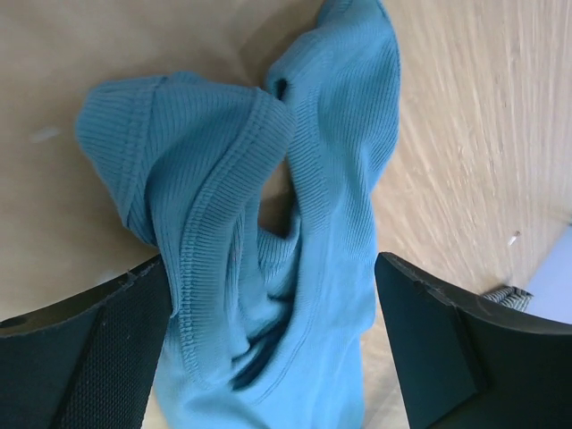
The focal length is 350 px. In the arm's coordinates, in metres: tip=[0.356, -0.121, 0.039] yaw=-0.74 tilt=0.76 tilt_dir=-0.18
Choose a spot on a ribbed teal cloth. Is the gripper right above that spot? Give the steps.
Ribbed teal cloth: pixel (273, 313)
Spot straight below the gripper: (257, 243)
Error right in the picture ≈ 0.009 m
Error up in the picture ≈ -0.049 m
Picture right, in the arm's axes = (cos(yaw), sin(yaw)) = (cos(-0.74), sin(-0.74)) = (0.738, -0.674)
Picture up, in the arm's axes = (-sin(yaw), cos(yaw)) = (0.674, 0.738)
Move = error right × picture right + error up × picture up = 0.009 × (0.738, -0.674) + (-0.049) × (0.674, 0.738) = (-0.026, -0.042) m
Target = tip + move = (0.356, -0.121) + (-0.026, -0.042) = (0.330, -0.163) m
Length of the move = √((-0.026)² + (-0.042)²) = 0.049 m
Lined up (within 0.02 m)? 0.049 ≥ 0.02, so no
